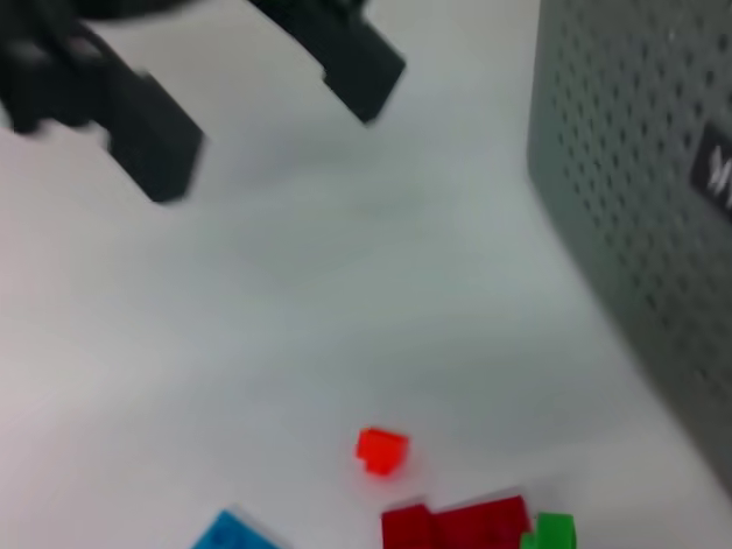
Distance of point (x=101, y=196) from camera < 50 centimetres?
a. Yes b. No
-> a
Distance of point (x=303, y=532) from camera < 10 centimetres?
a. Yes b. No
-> b
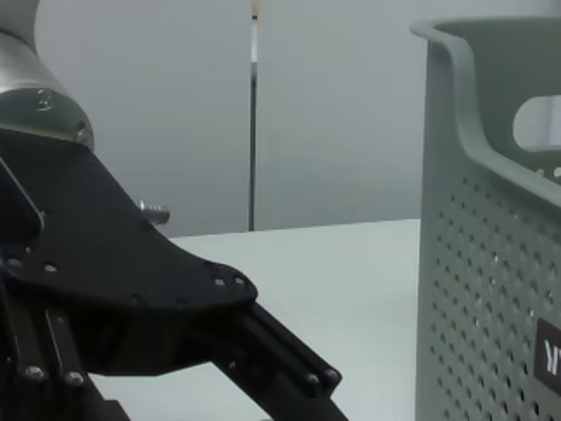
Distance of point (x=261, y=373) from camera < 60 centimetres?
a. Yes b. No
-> a
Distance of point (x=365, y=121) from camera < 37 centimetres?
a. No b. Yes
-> a
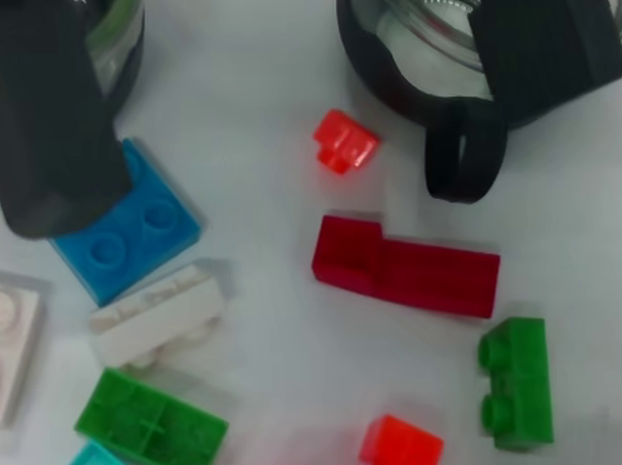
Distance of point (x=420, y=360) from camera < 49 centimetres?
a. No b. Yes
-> b
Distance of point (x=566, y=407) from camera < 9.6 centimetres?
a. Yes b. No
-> b
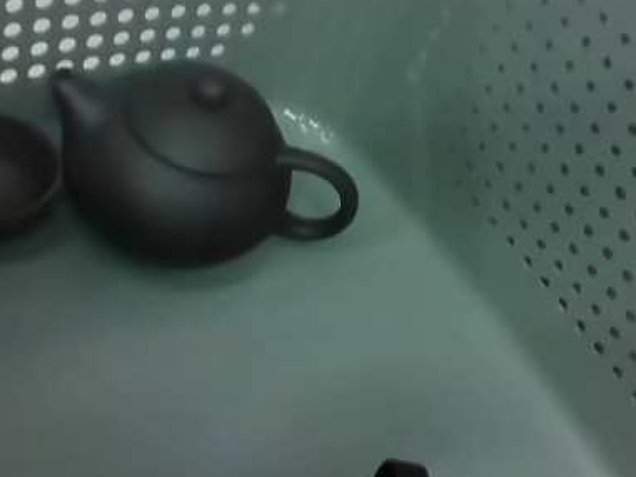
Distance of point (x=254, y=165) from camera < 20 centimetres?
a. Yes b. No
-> b
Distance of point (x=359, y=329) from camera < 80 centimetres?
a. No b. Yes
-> b
